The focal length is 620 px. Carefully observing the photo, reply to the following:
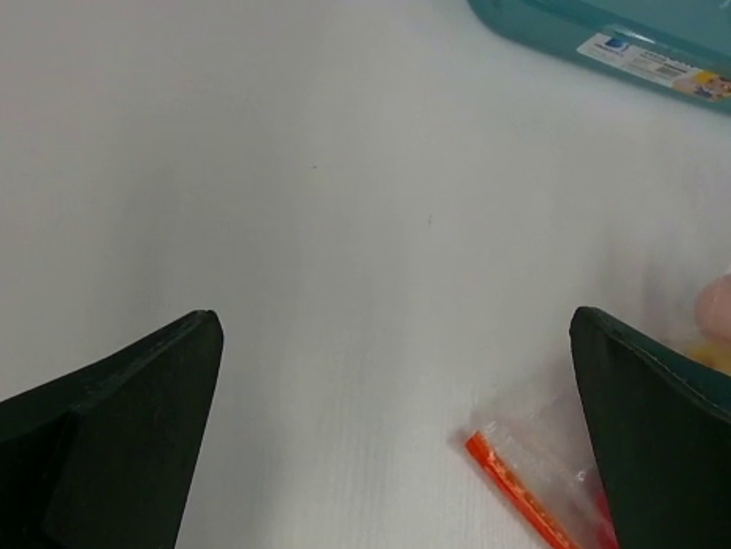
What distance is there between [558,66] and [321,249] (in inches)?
9.33

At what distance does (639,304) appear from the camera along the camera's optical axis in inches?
17.15

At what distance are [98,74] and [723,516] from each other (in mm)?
413

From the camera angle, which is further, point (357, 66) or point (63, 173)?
point (357, 66)

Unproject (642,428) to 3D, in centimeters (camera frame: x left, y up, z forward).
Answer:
(-4.7, -2.6, 10.4)

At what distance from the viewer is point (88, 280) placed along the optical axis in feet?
1.208

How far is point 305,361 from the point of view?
383 mm

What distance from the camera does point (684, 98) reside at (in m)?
0.471

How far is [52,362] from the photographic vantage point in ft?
1.170

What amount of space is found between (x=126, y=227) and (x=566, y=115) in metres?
0.321

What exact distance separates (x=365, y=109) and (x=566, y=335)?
20.9 cm

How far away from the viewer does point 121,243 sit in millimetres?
376

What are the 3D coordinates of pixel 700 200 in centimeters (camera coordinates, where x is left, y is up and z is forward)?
(-26.1, 5.7, 46.3)

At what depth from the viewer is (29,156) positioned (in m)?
0.375

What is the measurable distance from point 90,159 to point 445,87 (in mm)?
244

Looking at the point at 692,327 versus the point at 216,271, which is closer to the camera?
the point at 216,271

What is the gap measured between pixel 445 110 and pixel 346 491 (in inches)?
10.39

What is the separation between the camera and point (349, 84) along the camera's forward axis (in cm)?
42.4

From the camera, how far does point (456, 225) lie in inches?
16.52

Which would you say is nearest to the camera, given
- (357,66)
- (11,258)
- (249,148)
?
(11,258)

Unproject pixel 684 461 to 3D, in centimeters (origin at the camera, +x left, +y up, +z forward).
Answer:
(-4.7, -2.7, 8.9)

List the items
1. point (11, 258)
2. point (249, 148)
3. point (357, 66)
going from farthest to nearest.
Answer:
1. point (357, 66)
2. point (249, 148)
3. point (11, 258)
